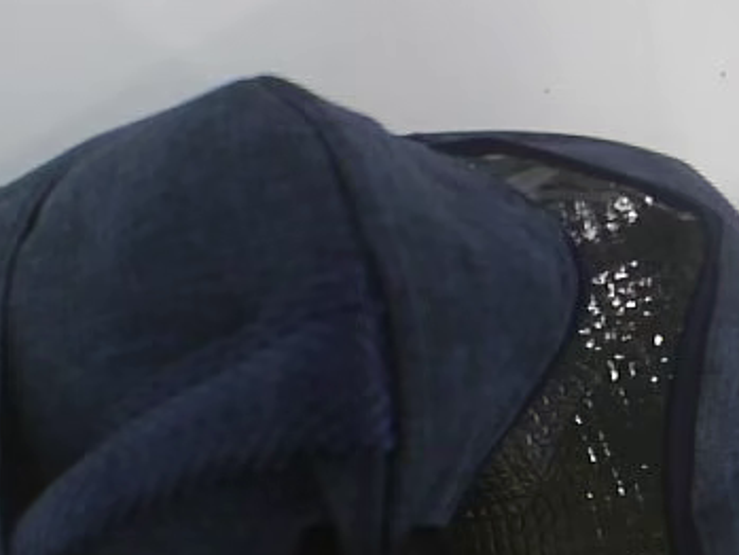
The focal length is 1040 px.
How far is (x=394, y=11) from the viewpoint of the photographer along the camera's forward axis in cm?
37.8

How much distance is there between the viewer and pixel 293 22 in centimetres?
36.2

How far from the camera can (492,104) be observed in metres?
0.38

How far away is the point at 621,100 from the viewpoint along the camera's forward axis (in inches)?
15.99

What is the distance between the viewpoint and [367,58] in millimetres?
370

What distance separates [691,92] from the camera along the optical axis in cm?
42.0

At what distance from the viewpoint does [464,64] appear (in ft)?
1.26

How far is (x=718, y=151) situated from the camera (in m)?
0.42

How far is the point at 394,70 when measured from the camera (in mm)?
373
